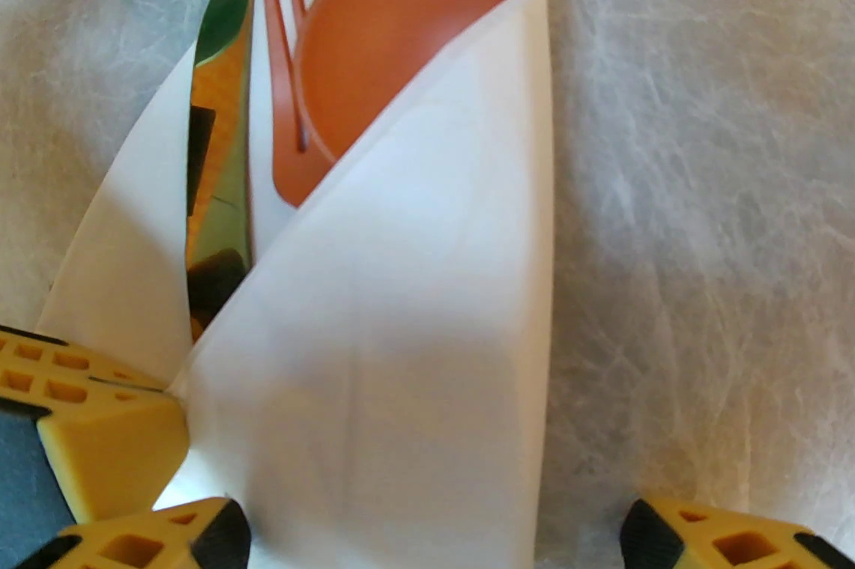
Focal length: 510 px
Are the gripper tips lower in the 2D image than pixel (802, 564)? No.
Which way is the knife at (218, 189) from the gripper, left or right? Left, no doubt.
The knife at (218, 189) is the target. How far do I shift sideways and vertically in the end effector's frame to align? To center the knife at (218, 189) on the tool axis, the gripper moves 4.5 centimeters to the left and 5.4 centimeters up.
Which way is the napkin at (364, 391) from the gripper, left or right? Left, no doubt.
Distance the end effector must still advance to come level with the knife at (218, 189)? 3.6 centimeters from the fingertips.
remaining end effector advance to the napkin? Roughly 0.6 centimeters ahead of the tips.
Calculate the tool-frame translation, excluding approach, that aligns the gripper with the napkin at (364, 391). Move the gripper 1.3 centimeters to the left and 2.8 centimeters up.
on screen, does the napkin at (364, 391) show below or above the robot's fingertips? The napkin at (364, 391) appears above the robot's fingertips in the picture.
